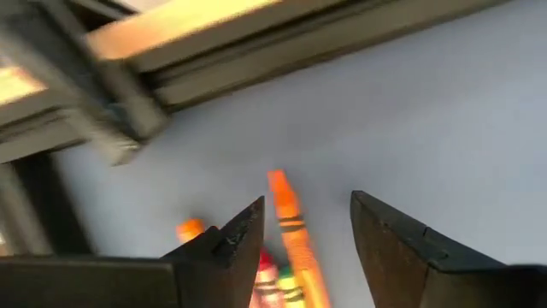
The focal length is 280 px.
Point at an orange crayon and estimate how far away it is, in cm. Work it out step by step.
Position in the image: (295, 235)
Edge pixels: (284, 244), (309, 236)
Apparent size = sqrt((309 - 284)^2 + (244 - 236)^2) = 26 px
True size: about 1.1 cm
Depth = focal length * true size / apparent size = 280 * 1.1 / 26 = 11.8 cm
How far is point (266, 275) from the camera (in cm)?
11.6
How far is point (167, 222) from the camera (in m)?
0.12
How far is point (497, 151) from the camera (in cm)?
10.3
